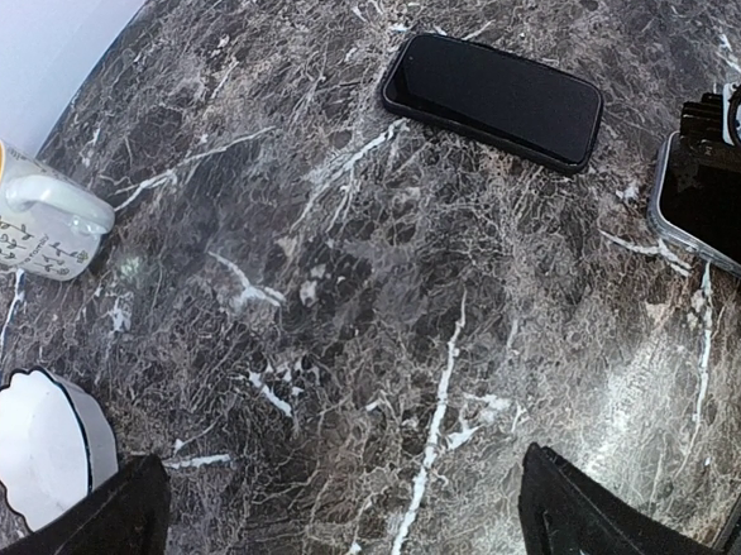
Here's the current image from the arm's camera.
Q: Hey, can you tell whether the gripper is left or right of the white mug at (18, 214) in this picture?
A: Right
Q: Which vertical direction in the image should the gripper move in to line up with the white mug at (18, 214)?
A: Up
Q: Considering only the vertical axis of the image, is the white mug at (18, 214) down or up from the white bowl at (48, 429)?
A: Up
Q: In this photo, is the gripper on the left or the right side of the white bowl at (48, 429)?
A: Right
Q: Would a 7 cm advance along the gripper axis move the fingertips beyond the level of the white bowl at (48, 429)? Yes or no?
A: No
